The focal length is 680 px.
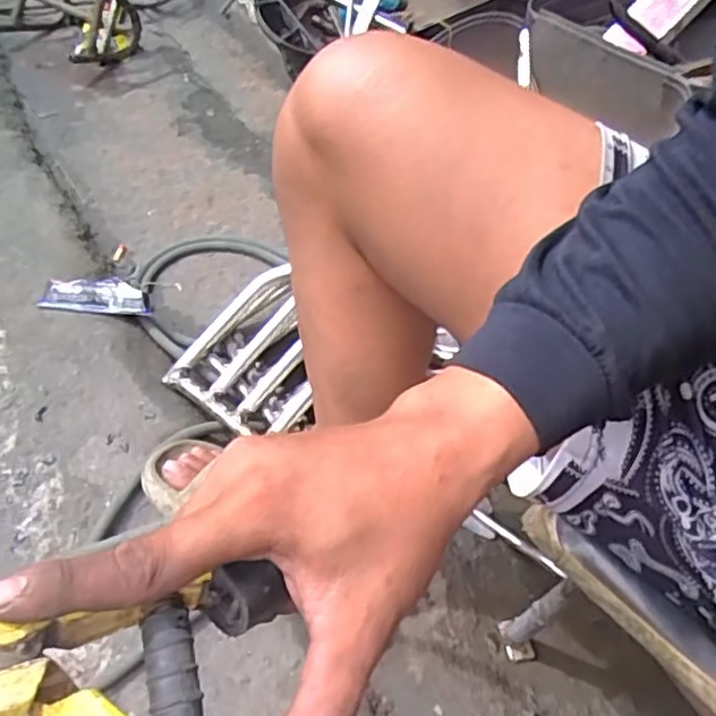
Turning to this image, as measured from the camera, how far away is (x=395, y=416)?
0.30 metres

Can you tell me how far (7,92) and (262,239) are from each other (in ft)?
2.24

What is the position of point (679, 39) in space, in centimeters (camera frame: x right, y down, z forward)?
(50.8, -51.0, 112.5)

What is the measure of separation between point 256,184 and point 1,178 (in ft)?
1.47

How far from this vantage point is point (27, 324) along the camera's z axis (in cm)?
89.7

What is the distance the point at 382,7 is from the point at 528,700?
1125 millimetres

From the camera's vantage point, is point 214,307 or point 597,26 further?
point 597,26

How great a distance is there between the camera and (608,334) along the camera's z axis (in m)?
0.30

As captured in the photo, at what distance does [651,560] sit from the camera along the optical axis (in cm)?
44.7

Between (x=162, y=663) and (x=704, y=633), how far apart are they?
1.260ft

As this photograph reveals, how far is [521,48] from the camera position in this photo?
1061mm

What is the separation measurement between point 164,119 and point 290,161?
3.370ft

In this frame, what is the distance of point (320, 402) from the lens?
58.4cm

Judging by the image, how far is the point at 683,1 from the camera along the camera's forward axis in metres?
1.12

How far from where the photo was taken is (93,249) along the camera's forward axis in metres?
1.04

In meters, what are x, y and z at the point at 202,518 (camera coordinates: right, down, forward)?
(-0.056, 0.057, 0.239)

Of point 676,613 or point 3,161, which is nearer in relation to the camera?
point 676,613

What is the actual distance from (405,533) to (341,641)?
45mm

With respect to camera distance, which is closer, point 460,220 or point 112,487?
point 460,220

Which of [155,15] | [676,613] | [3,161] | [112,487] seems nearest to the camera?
[676,613]

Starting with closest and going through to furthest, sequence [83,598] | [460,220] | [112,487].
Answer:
[83,598] → [460,220] → [112,487]

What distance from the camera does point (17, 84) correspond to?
1.37m

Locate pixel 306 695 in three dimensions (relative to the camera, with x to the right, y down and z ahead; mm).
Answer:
(-18, 114, 234)
